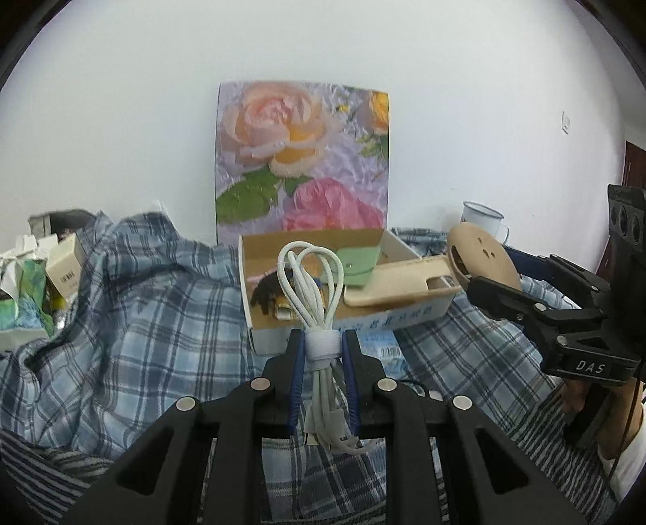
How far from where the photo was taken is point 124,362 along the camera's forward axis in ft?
0.551

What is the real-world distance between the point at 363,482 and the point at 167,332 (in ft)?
0.730

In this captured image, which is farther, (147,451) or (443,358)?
(443,358)

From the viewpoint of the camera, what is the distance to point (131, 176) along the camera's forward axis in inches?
12.82

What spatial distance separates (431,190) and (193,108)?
1.715ft

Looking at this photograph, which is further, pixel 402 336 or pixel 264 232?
pixel 264 232

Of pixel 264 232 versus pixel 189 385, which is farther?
pixel 264 232

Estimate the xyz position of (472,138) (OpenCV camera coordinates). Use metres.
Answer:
(0.372, -0.333, 0.470)

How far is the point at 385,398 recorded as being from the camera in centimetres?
7.3

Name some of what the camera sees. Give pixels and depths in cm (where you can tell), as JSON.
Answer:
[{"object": "box", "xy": [347, 320], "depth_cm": 22.3}, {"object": "coiled cable", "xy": [313, 282]}]

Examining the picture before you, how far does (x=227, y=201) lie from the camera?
0.361 m

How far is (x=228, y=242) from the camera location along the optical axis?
0.380 m

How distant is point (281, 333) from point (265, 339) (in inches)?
0.61

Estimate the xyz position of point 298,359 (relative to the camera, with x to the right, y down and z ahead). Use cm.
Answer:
(-1.0, 3.6, 9.7)

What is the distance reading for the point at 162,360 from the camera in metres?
0.193

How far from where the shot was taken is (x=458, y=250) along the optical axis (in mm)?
146

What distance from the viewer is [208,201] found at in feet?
1.312

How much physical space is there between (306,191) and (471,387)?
354 mm
